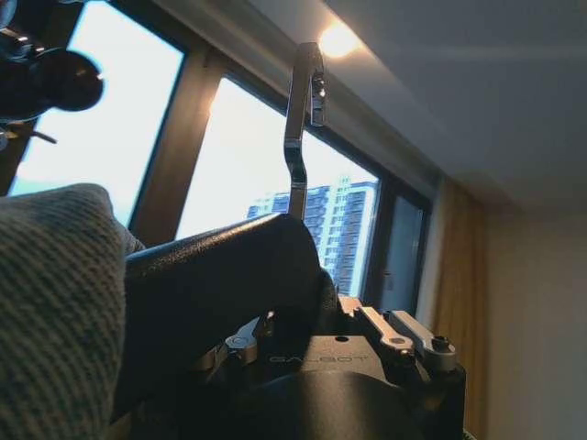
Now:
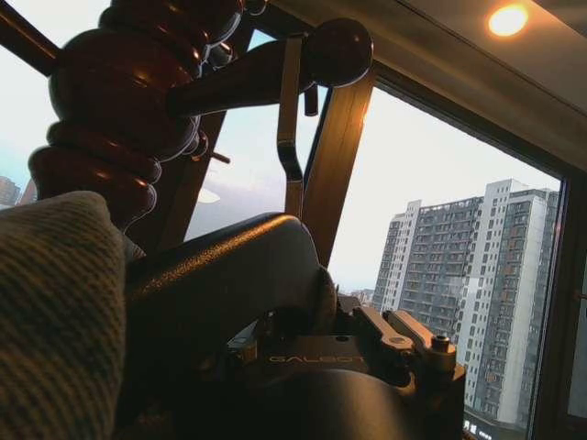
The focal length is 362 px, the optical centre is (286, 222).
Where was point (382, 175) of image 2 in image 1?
[229, 166]
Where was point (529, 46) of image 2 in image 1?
[352, 66]
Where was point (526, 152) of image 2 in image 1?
[352, 153]
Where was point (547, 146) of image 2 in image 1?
[367, 149]
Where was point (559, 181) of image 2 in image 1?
[376, 178]
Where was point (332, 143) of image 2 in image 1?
[178, 131]
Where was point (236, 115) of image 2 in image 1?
hidden
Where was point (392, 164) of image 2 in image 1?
[238, 156]
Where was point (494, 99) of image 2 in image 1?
[328, 105]
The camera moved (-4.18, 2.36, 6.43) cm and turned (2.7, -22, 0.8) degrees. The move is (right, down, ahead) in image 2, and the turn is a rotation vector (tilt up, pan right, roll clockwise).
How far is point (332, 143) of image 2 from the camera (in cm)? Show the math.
In image 1: (178, 131)
Lens distortion: small
With the camera's turn undone = (178, 131) rotated by (-2.7, 22, -0.8) degrees = (319, 153)
Disparity in x = 319 - 332 = -13 px
Pixels from centre = 319 - 286 = 33 px
Depth = (focal length * move right - pixels from centre * move ahead) / disparity = (362 * (-4.18) - 33 * 6.43) / (-13) = (-1513.16 - 212.19) / (-13) = -1725.35 / (-13) = 132.7 cm
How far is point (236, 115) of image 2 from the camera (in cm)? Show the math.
In image 1: hidden, so can't triangulate
Depth by eye: about 125.3 cm
